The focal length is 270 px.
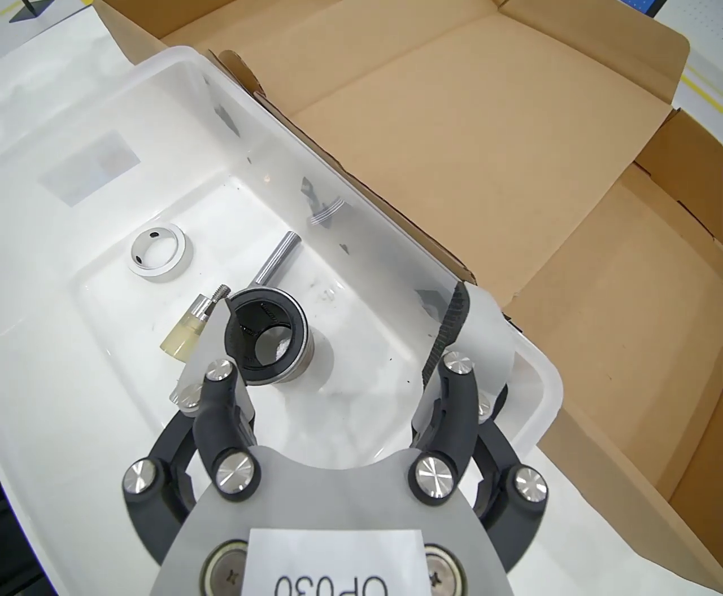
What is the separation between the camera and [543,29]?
10.02 inches

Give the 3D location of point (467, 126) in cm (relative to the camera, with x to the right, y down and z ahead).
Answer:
(9.5, -13.7, 20.7)

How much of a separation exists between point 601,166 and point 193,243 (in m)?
0.33

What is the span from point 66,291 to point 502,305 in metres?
0.32

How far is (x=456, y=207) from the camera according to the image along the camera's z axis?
0.593 feet

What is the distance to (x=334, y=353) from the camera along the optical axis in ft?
0.68

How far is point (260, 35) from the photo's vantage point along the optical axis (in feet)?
1.03

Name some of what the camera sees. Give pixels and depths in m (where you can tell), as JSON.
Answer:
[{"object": "black cylindrical bushing", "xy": [267, 335], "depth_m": 0.203}, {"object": "clear plastic tray", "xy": [67, 362]}, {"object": "silver ring", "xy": [159, 257]}, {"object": "yellowish cap", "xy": [192, 329], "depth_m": 0.206}, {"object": "open cardboard box", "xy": [479, 141], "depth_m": 0.201}, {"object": "metal rod", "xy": [276, 257], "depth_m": 0.226}]

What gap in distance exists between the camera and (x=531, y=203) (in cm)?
18.0

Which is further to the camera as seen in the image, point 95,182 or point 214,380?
point 95,182

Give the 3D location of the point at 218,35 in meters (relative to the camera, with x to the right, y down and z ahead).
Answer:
(-0.155, -0.324, 0.311)

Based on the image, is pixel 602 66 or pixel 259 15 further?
pixel 259 15

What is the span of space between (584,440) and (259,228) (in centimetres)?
26.2

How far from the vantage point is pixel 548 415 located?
0.361 feet

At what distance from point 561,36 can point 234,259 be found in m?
0.40

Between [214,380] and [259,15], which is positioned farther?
[259,15]

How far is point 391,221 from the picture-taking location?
0.422 ft

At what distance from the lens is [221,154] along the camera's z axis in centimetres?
24.8
